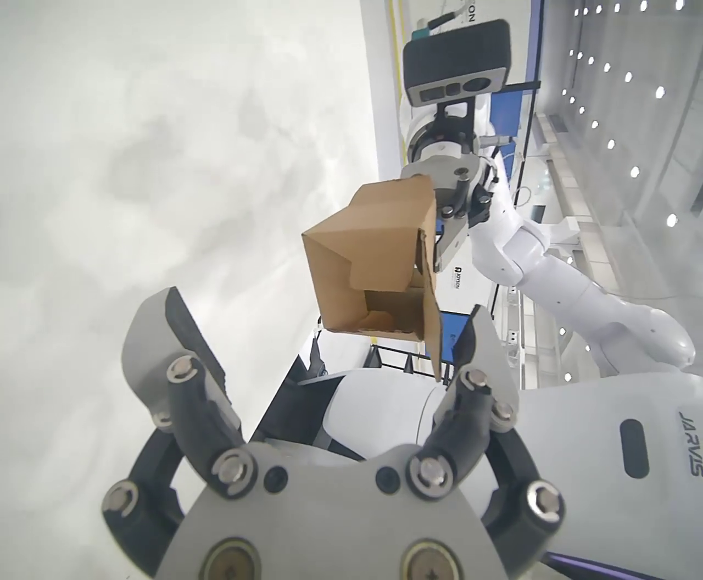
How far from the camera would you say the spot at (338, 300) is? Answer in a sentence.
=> The spot at (338, 300) lies at roughly 19.3 cm from the camera.
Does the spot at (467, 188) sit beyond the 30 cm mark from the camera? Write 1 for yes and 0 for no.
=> 0
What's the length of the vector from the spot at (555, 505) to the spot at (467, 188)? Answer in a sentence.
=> The spot at (555, 505) and the spot at (467, 188) sit about 21.1 cm from each other.
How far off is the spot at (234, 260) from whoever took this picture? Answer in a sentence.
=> Looking through the camera, the spot at (234, 260) is about 29.3 cm away.
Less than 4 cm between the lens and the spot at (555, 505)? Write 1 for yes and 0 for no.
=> 0
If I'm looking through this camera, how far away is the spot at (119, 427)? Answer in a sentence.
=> The camera sees the spot at (119, 427) at a depth of 20.3 cm.
